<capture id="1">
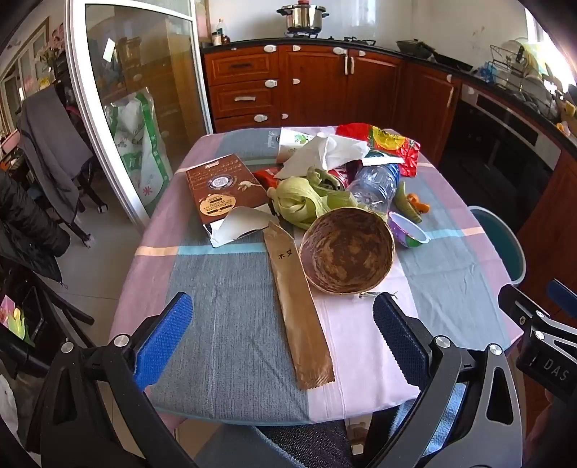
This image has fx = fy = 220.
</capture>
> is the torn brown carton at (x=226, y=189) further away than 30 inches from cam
Nope.
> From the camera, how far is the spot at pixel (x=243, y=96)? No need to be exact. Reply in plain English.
I'd estimate 44 inches.
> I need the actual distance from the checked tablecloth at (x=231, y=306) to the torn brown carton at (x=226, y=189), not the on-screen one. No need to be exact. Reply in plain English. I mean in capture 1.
Looks like 7 inches.
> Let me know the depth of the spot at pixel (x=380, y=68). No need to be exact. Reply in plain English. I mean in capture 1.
Approximately 39 inches.
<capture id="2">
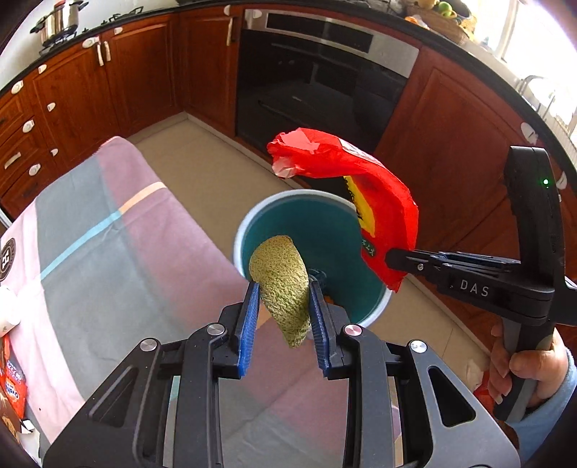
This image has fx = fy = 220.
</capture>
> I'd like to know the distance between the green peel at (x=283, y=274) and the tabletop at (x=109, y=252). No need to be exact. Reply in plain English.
About 8 inches apart.
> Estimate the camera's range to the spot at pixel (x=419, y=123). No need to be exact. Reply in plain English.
It's about 16 inches away.
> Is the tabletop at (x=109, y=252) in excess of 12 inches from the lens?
Nope.
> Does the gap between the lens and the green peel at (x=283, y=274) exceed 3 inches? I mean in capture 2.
Yep.
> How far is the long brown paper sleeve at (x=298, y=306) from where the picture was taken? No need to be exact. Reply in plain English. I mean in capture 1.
9 inches, roughly.
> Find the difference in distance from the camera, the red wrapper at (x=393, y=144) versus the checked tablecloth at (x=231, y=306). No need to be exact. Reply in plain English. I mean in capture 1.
Estimated 6 inches.
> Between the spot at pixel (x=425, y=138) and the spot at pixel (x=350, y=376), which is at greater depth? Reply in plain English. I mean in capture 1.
My answer is the spot at pixel (x=425, y=138).
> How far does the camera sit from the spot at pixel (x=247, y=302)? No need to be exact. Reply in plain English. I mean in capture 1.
It's about 9 inches away.
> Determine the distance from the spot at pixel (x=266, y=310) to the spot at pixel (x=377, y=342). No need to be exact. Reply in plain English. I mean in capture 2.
5 inches or so.
